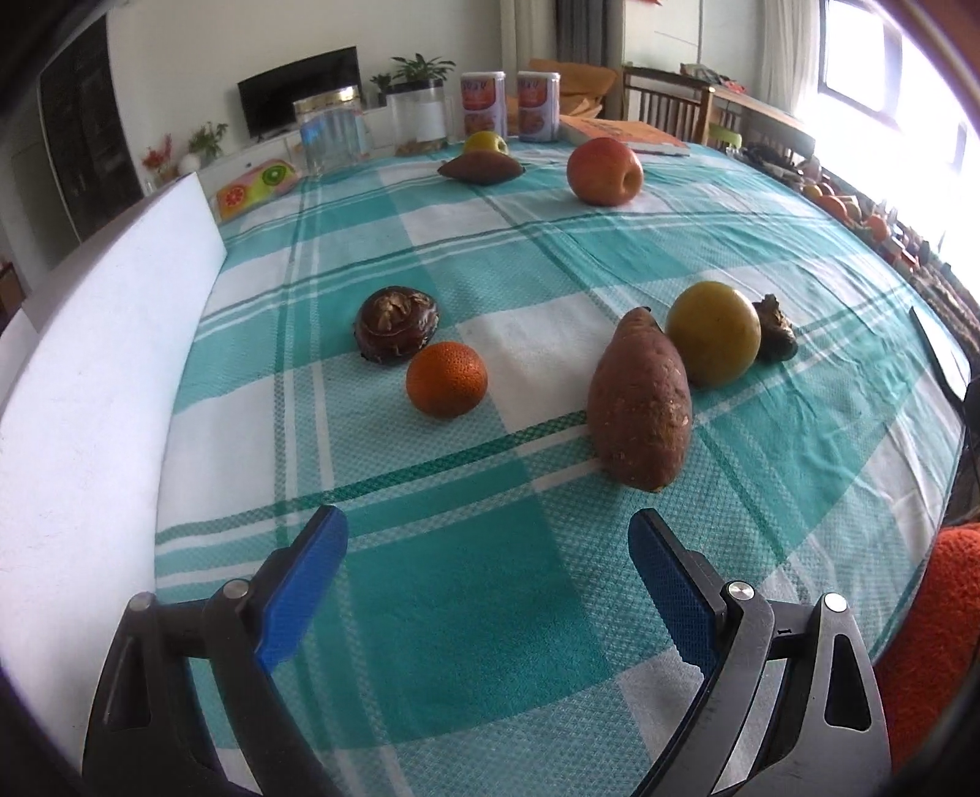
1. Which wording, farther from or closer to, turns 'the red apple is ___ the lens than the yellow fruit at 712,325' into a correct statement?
farther from
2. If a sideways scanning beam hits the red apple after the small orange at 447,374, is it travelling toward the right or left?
right
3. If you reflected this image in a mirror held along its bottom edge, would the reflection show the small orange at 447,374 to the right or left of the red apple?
left
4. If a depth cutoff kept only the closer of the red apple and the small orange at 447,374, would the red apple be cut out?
yes
